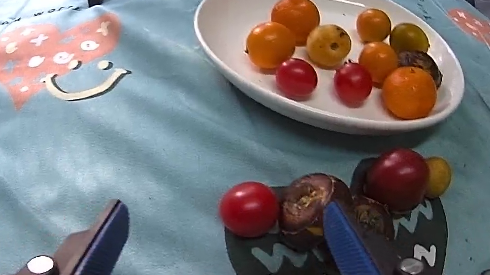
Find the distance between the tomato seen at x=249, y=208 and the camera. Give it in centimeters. Roughly 15.0cm
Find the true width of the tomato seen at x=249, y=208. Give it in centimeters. Roughly 3.1cm
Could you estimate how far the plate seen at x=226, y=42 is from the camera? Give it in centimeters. Roughly 27.3cm
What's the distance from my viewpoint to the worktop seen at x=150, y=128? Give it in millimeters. Roughly 213mm
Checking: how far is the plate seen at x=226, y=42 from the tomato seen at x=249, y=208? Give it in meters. Roughly 0.167m
